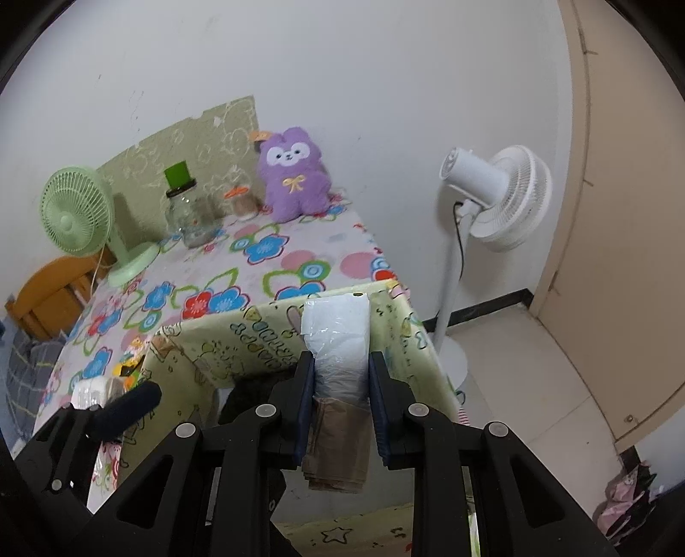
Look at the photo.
nearer the camera? the white bag roll at pixel (x=338, y=343) or the purple plush toy at pixel (x=296, y=176)
the white bag roll
Straight-line distance, the white bag roll at pixel (x=338, y=343) to the purple plush toy at pixel (x=296, y=176)?
17.8 inches
depth of pixel (x=534, y=326)
40.6 inches
Please tell me the depth of pixel (x=139, y=138) as seen from the camera.
16.6 inches
Pick the nearer of pixel (x=266, y=182) and pixel (x=403, y=390).
pixel (x=403, y=390)
depth of pixel (x=174, y=148)
18.7 inches
How far is pixel (x=336, y=136) from where the picture was taken?
21.7 inches
Any idea how far pixel (x=174, y=148) is from pixel (x=139, y=138)?
4.5 inches
